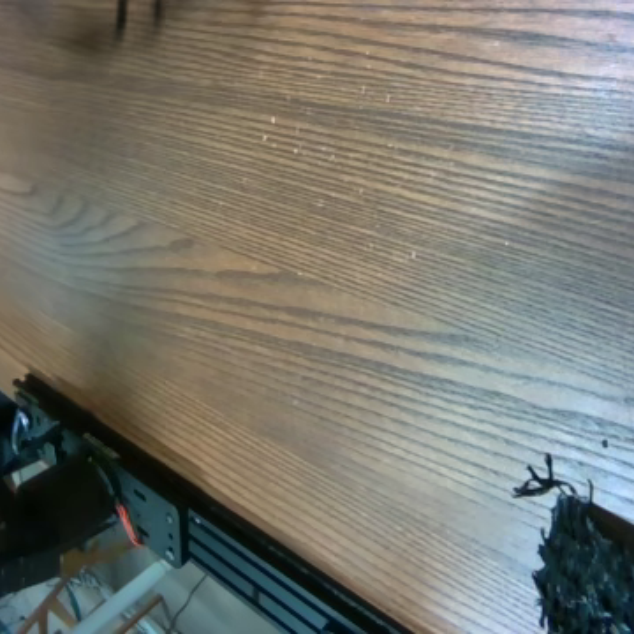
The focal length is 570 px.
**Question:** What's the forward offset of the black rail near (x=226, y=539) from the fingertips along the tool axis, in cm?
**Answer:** 23.5 centimetres

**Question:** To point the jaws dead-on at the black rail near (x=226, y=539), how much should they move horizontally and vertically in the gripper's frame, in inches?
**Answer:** left by 1.4 inches and down by 9.8 inches

